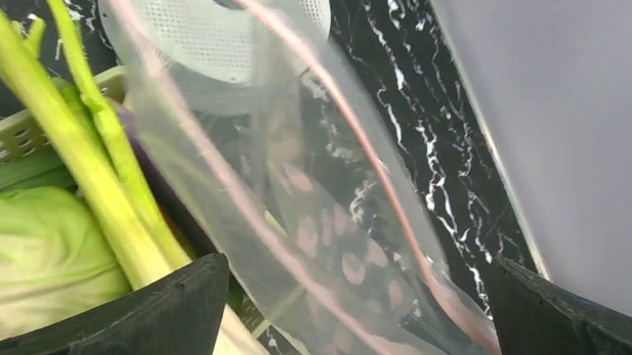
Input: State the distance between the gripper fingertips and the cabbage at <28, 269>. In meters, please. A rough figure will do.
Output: The distance from the fingertips to the cabbage at <28, 269> is 0.18 m.
